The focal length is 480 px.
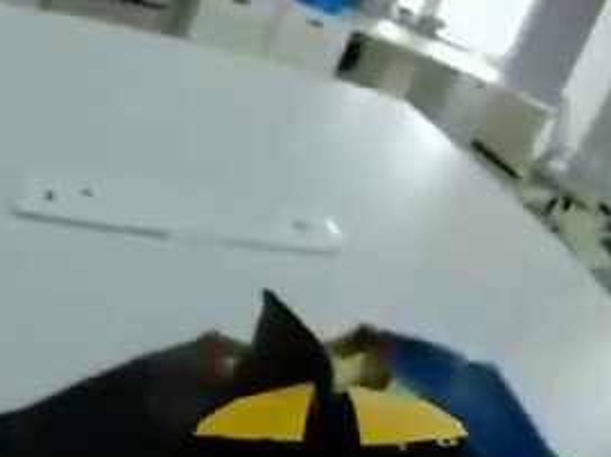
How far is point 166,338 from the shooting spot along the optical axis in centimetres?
29.0

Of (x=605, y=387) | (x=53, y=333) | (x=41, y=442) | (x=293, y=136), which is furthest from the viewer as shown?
(x=293, y=136)

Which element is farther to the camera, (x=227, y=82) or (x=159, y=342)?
(x=227, y=82)

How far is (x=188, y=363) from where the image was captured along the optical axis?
0.908 feet

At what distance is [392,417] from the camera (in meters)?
0.102

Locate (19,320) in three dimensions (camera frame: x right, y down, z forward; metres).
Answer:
(-0.172, 0.058, 0.250)

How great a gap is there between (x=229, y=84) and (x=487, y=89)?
2.576m

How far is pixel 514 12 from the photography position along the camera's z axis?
14.979 feet

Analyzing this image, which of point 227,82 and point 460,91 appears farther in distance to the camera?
point 460,91

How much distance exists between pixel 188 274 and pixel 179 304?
0.033 m

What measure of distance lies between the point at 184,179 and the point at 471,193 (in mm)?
479

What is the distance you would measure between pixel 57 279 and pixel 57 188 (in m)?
0.108

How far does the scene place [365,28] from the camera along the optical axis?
252.4cm

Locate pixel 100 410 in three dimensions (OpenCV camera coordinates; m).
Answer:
(-0.108, 0.098, 0.226)

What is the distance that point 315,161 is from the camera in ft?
1.990

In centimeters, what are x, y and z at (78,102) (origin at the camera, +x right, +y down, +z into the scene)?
(-26.7, -14.1, 50.3)

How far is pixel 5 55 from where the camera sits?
0.535 metres

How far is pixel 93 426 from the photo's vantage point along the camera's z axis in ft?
0.710

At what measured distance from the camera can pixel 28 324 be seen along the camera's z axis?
9.88 inches

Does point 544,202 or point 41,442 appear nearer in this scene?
point 41,442

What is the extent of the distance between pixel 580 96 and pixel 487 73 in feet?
4.027

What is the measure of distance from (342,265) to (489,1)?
5558 millimetres

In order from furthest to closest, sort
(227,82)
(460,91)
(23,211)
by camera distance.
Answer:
(460,91) > (227,82) > (23,211)
